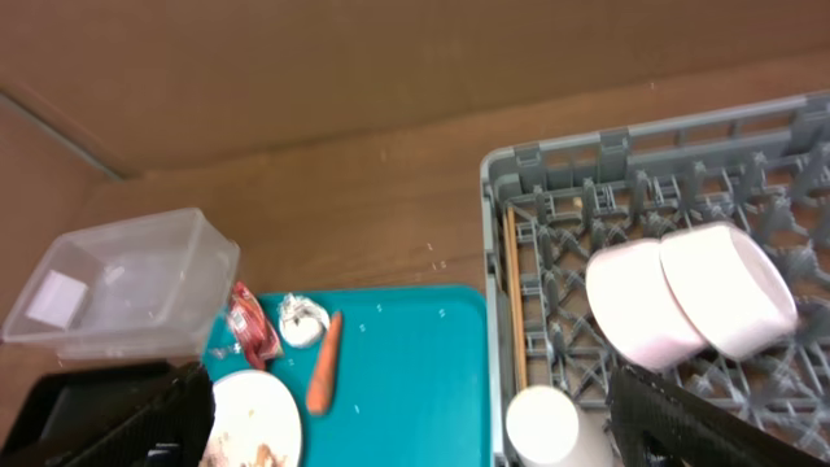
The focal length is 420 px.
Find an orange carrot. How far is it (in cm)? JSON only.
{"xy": [320, 387], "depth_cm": 49.7}
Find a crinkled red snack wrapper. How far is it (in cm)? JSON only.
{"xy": [252, 328], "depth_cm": 58.9}
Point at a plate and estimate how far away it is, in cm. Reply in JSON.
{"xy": [254, 440], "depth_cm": 50.1}
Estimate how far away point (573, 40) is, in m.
0.58
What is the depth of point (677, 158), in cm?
47.3
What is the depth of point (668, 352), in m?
0.35
